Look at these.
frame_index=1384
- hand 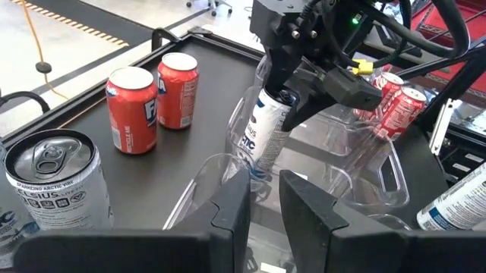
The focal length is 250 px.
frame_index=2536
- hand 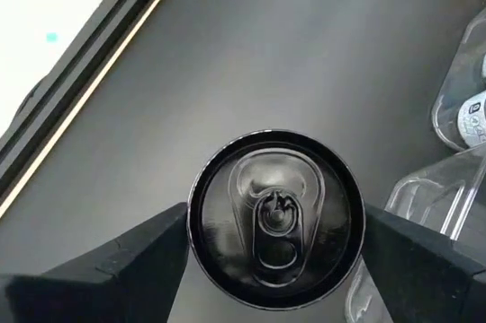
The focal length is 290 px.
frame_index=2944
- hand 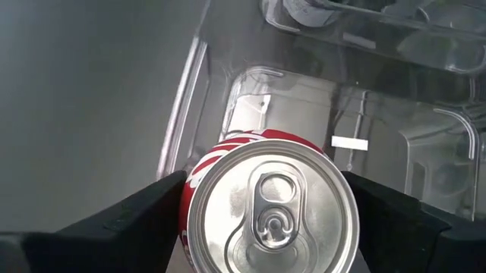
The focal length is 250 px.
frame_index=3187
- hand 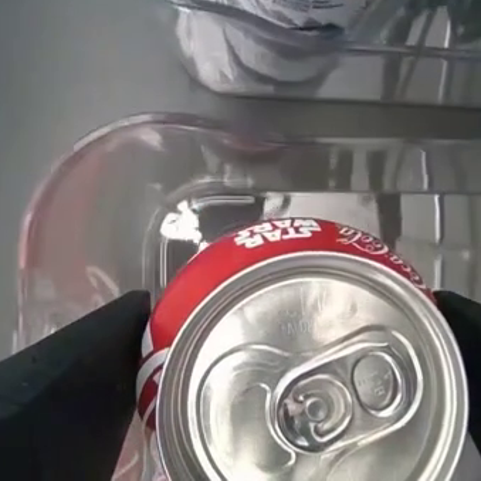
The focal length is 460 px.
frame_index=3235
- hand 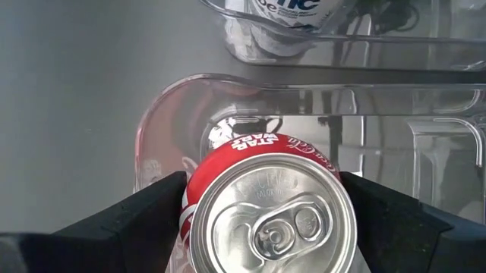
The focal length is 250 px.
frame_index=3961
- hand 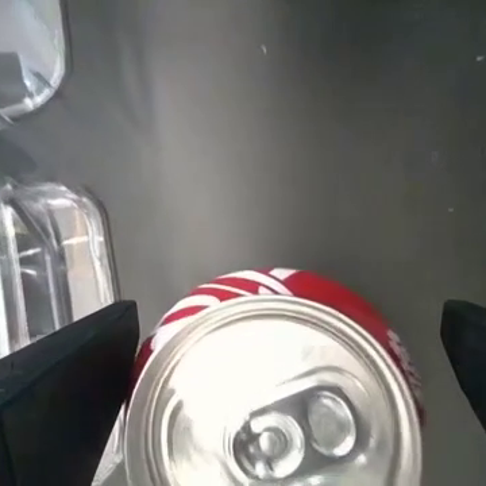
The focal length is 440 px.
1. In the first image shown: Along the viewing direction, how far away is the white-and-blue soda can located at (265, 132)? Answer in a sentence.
I'd say 30.3 cm.
